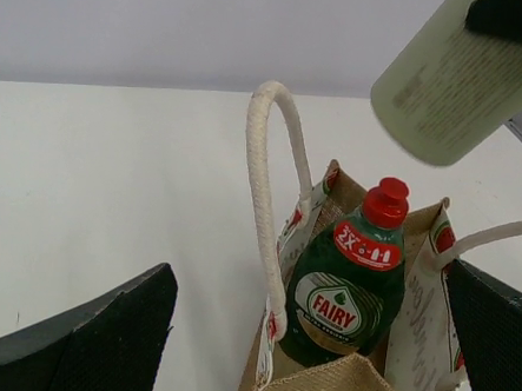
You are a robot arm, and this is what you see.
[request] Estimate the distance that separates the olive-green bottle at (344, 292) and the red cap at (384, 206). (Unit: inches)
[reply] 3.0
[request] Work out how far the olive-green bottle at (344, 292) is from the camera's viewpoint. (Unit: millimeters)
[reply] 342
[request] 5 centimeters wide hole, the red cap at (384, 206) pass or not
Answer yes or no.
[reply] Yes
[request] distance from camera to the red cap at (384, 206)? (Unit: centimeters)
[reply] 30.6
